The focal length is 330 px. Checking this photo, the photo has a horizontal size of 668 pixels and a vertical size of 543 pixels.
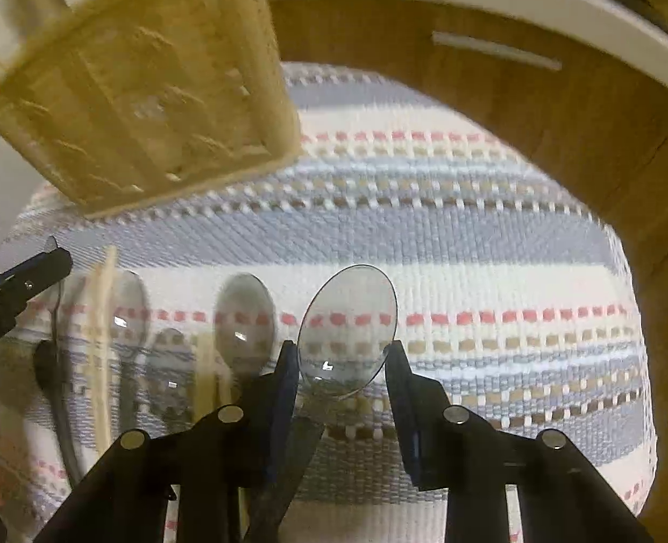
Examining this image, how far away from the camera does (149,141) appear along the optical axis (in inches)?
5.98

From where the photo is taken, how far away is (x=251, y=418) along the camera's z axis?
0.075 m

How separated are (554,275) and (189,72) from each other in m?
0.209

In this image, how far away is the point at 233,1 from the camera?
9.6 centimetres

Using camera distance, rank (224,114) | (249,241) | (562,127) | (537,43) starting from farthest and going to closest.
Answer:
(562,127) > (537,43) > (249,241) > (224,114)

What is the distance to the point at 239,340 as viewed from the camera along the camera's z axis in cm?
15.4

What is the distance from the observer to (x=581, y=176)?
0.379m

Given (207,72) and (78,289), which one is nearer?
(207,72)

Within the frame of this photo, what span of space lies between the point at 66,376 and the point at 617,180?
0.681 metres

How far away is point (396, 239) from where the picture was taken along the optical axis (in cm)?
16.6

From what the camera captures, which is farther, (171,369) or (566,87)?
(566,87)

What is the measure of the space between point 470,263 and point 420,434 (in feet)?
0.359

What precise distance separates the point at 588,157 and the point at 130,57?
513 millimetres

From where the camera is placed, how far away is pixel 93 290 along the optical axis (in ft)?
0.577

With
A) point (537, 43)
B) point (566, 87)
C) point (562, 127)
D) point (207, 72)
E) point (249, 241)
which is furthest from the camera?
point (562, 127)

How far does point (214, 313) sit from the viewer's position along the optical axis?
16.1 centimetres

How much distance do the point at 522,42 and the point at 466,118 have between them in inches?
6.35

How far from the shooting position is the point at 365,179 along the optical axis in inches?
7.18

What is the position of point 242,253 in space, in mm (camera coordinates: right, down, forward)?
(-49, -10, 173)

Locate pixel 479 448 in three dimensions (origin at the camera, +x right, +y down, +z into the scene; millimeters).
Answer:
(32, 39, 60)

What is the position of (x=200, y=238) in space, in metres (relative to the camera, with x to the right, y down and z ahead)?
(-0.077, -0.019, 0.180)

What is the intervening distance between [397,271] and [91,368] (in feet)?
0.616

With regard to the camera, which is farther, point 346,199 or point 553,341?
point 346,199
